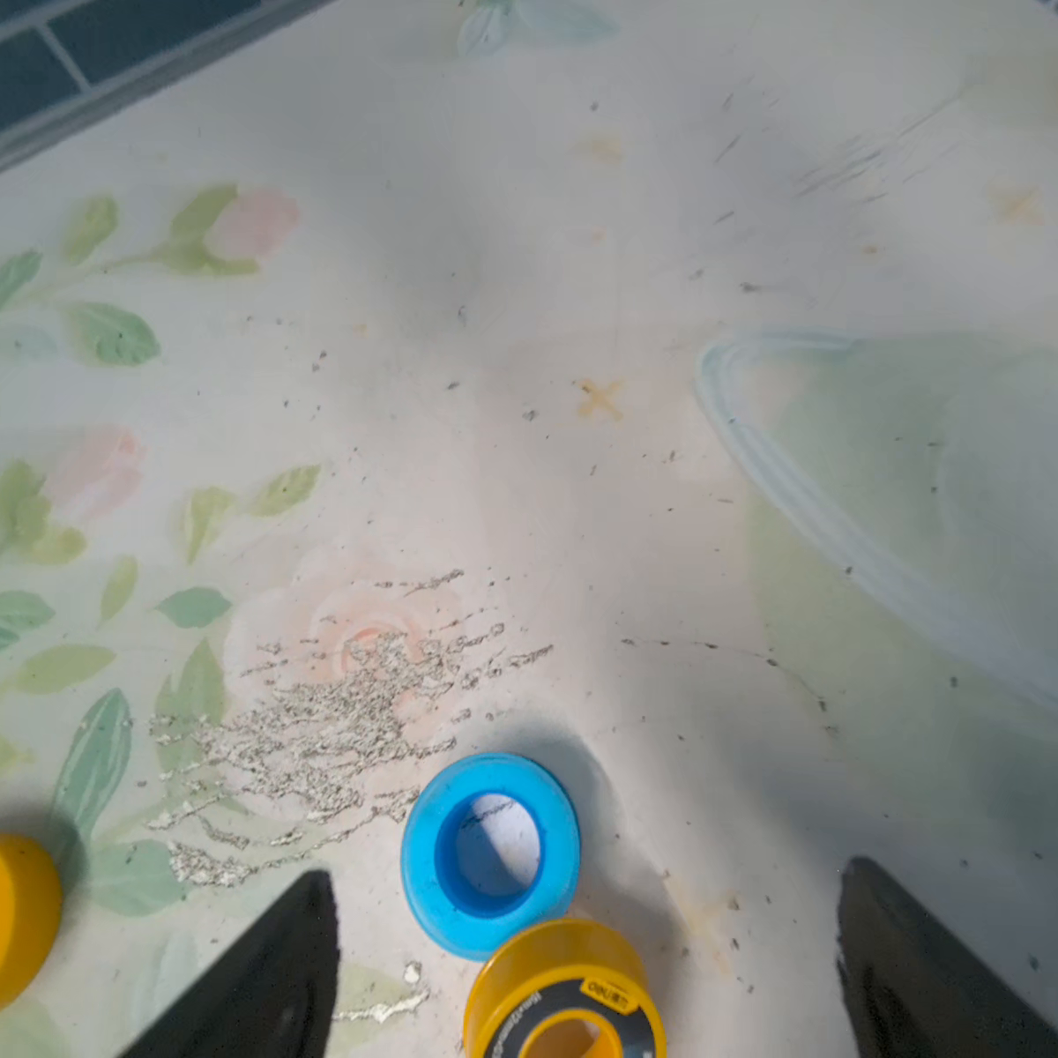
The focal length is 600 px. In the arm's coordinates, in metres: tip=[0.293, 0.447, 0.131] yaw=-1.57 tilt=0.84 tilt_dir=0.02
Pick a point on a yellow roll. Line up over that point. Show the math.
Yellow roll: at (561, 1001)
Going straight down, the gripper lands at: (583, 846)
Gap right in the picture ≈ -0.006 m
Gap up in the picture ≈ -0.035 m
Picture right, in the arm's axes = (cos(yaw), sin(yaw)) = (cos(-1.57), sin(-1.57)) = (0.001, -1.000)
Picture up, in the arm's axes = (-sin(yaw), cos(yaw)) = (1.000, 0.001)
Move = gap right × picture right + gap up × picture up = -0.006 × (0.001, -1.000) + (-0.035) × (1.000, 0.001) = (-0.035, 0.006) m
New position = tip + move = (0.293, 0.447) + (-0.035, 0.006) = (0.258, 0.453) m
Distance to move = √((-0.035)² + 0.006²) = 0.036 m
Lined up to begin with (within 0.02 m)? 0.036 ≥ 0.02, so no
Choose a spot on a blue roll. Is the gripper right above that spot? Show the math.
Blue roll: at (467, 920)
Going straight down, the gripper lands at: (583, 846)
Gap right in the picture ≈ -0.035 m
Gap up in the picture ≈ -0.019 m
Picture right, in the arm's axes = (cos(yaw), sin(yaw)) = (cos(-1.57), sin(-1.57)) = (0.001, -1.000)
Picture up, in the arm's axes = (-sin(yaw), cos(yaw)) = (1.000, 0.001)
Move = gap right × picture right + gap up × picture up = -0.035 × (0.001, -1.000) + (-0.019) × (1.000, 0.001) = (-0.019, 0.035) m
New position = tip + move = (0.293, 0.447) + (-0.019, 0.035) = (0.274, 0.482) m
Distance to move = √((-0.019)² + 0.035²) = 0.040 m
Lined up (within 0.02 m)? 0.040 ≥ 0.02, so no
